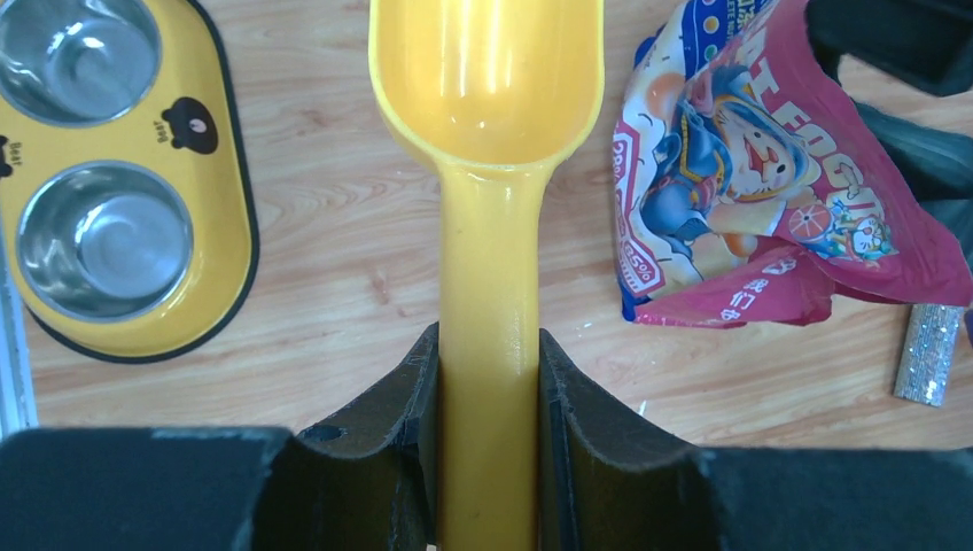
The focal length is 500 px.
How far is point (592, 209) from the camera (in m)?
0.52
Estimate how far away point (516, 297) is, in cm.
11.4
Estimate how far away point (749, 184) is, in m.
0.31
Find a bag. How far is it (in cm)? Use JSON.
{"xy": [771, 218], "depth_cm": 28.7}
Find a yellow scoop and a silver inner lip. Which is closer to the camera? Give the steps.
Yellow scoop: at (488, 66), depth: about 14.7 cm
Silver inner lip: at (106, 226), depth: about 45.3 cm
Depths: 14.7 < 45.3
Closer: yellow scoop
